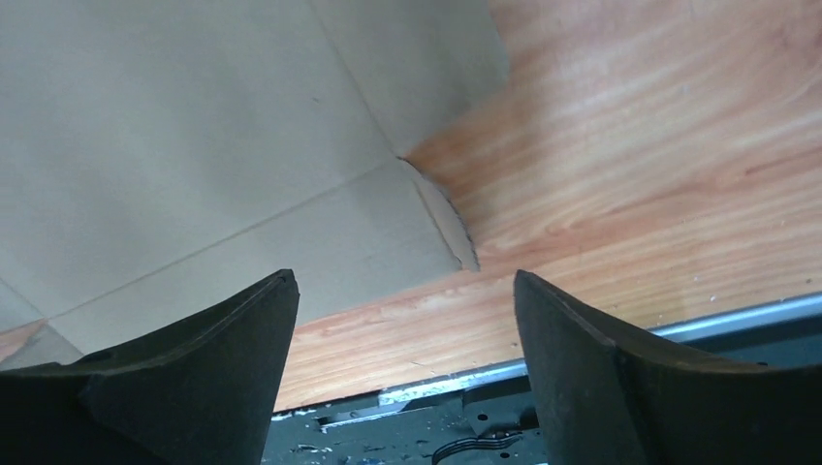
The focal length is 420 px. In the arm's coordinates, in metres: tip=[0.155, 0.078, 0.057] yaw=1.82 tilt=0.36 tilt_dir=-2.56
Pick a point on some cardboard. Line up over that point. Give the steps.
Cardboard: pixel (212, 121)
Spot straight below the gripper: (407, 217)
Offset right in the image ~ -0.082 m
Offset up in the image ~ 0.044 m
Image right, in the arm's axes = (cos(yaw), sin(yaw)) = (cos(1.82), sin(1.82)) = (-0.247, 0.969)
Image up, in the arm's axes = (-sin(yaw), cos(yaw)) = (-0.969, -0.247)
Move = offset right * image right + offset up * image up = -0.082 * (-0.247, 0.969) + 0.044 * (-0.969, -0.247) = (-0.022, -0.090) m
Target = tip + move = (0.155, 0.078) + (-0.022, -0.090) = (0.133, -0.012) m
Distance to move = sqrt((-0.022)**2 + (-0.090)**2) = 0.093 m
Lined up before the move (within 0.02 m)? 0.093 >= 0.02, so no
